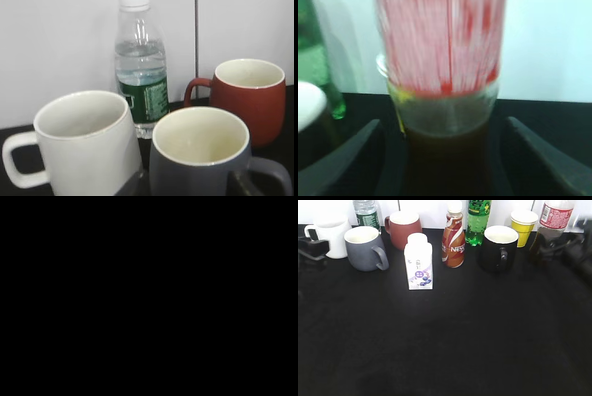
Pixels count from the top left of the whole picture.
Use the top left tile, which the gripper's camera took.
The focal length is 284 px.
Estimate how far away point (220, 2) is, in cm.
36.4
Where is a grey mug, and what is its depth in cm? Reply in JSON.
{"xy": [197, 164], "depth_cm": 19.5}
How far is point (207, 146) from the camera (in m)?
0.262
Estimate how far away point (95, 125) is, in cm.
28.0
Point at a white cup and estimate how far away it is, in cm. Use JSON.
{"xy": [86, 148], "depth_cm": 22.6}
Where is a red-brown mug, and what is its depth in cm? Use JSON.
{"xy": [249, 96], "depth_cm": 29.1}
